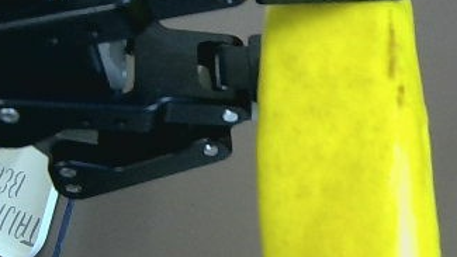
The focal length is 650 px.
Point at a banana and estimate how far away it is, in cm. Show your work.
Location: (346, 202)
Opposite edges: (263, 253), (438, 237)
Size in the image = sqrt((438 - 263)^2 + (253 - 237)^2) = 176 px
Physical size ≈ 4.3 cm
Distance = focal length * physical size / size in the image = 650 * 4.3 / 176 = 15.9 cm
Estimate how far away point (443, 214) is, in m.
0.440
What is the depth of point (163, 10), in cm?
15.7
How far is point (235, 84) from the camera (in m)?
0.200
